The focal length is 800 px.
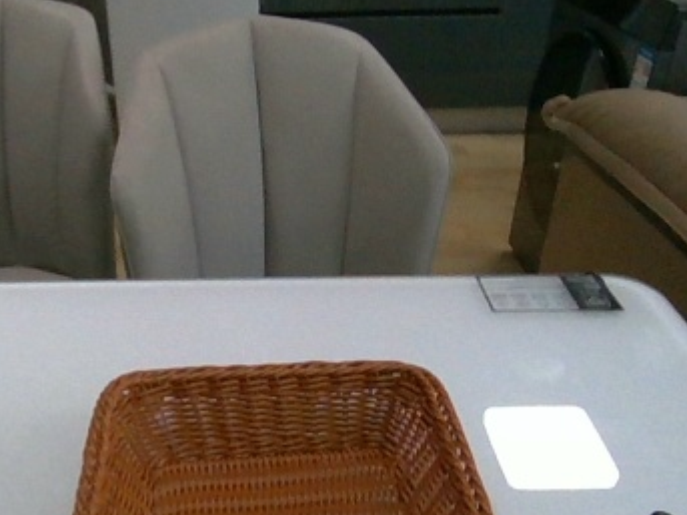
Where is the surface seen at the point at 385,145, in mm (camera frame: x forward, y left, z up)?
(1124, -54, 150)

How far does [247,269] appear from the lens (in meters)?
1.203

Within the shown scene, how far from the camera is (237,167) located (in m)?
1.159

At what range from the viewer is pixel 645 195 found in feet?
4.618

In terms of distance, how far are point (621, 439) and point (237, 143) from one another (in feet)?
2.274

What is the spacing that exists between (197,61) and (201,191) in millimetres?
177

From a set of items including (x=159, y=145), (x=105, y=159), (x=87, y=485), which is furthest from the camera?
(x=105, y=159)

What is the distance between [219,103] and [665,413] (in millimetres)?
714

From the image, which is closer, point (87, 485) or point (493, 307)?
point (87, 485)

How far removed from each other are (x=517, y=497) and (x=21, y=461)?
36.8 cm

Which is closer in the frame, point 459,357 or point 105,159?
point 459,357

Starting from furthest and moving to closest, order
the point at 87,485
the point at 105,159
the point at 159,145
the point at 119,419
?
1. the point at 105,159
2. the point at 159,145
3. the point at 119,419
4. the point at 87,485

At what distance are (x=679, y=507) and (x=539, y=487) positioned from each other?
10.2 centimetres

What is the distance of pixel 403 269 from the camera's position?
1.136m

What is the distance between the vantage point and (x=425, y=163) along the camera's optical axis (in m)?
1.091

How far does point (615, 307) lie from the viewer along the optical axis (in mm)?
849

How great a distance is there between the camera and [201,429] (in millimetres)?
568

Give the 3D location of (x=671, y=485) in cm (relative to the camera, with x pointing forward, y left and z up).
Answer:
(61.6, -24.6, -17.3)

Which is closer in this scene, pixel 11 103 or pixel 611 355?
pixel 611 355

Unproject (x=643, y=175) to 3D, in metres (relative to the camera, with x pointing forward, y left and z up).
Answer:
(1.426, -0.496, 0.132)

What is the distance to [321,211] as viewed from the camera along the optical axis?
1.189 metres

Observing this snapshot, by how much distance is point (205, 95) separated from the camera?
1.127 m

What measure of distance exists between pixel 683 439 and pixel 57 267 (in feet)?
3.549
